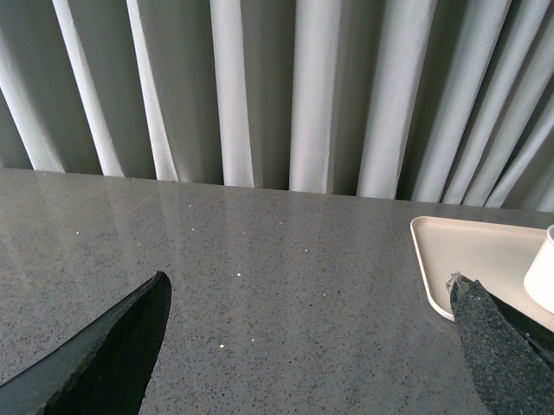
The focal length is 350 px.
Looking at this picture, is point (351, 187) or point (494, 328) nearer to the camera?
point (494, 328)

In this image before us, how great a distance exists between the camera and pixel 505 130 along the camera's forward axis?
0.548 m

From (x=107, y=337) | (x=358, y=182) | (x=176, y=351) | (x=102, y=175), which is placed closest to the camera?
(x=107, y=337)

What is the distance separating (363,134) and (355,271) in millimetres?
273

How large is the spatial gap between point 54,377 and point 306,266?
42.9 centimetres

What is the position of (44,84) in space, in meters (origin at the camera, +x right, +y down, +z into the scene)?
(-0.424, -0.235, 0.626)

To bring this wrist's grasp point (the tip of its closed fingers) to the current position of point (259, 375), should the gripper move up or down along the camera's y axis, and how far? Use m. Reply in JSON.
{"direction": "down", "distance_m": 0.139}

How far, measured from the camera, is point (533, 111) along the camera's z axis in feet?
1.775

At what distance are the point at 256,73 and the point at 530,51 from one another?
1.294 ft

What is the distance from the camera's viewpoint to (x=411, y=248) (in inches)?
20.49

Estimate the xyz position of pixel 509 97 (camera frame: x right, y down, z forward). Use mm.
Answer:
(356, -176, 522)

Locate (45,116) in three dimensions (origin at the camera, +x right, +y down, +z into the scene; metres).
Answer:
(-0.438, -0.183, 0.649)

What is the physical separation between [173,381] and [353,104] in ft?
1.610

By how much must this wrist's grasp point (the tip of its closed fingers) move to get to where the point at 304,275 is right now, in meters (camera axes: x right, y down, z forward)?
(0.029, 0.063, 0.364)

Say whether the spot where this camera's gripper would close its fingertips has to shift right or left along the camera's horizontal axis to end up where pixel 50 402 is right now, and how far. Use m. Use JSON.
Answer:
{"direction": "left", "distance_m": 0.046}

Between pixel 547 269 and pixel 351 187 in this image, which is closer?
pixel 547 269

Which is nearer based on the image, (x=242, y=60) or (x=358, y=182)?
(x=242, y=60)

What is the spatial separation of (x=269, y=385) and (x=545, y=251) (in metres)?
0.357

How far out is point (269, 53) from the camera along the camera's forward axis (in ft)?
1.818

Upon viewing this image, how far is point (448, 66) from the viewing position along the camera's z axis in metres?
0.523

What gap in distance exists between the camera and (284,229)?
0.562m

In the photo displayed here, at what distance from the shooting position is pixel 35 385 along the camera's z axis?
0.197 ft

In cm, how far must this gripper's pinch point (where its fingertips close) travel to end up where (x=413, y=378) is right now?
30.3

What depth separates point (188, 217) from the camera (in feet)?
1.935

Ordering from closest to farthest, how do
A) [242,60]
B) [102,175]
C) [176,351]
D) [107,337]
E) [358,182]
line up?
[107,337]
[176,351]
[242,60]
[358,182]
[102,175]

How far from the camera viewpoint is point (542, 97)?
525mm

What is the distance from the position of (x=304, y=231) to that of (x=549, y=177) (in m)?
0.448
